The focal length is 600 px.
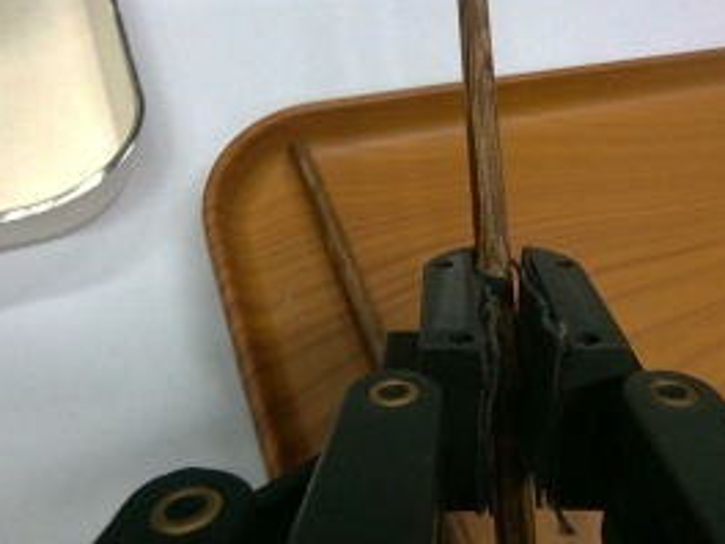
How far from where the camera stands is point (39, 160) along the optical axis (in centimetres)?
16.0

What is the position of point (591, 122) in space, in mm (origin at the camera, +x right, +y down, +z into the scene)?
(74, -48, 184)

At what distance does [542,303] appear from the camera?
81mm

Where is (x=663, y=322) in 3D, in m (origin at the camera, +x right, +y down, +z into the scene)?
(0.079, 0.013, 0.147)

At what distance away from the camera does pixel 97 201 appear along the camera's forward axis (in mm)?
146

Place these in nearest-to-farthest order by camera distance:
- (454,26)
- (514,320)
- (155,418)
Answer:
(514,320) → (155,418) → (454,26)

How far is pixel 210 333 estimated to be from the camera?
0.141 meters

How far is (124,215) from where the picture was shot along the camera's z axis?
155 mm

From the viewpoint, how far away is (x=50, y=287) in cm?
14.4

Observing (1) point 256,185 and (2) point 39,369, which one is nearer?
(2) point 39,369

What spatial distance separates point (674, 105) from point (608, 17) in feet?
0.167

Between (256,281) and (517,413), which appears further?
(256,281)

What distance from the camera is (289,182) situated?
0.523 ft

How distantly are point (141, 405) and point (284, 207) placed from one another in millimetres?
57

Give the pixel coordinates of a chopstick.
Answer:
(481, 116)

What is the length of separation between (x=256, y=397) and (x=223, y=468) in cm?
1.8

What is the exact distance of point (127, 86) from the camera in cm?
16.8

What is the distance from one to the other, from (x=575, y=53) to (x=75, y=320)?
0.584ft
